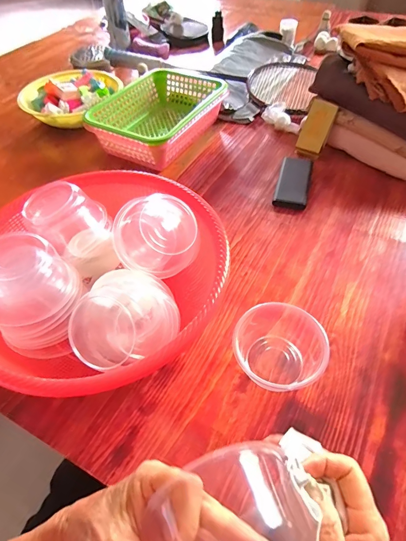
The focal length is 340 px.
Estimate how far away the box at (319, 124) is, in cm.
74.3
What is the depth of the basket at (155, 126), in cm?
80.1
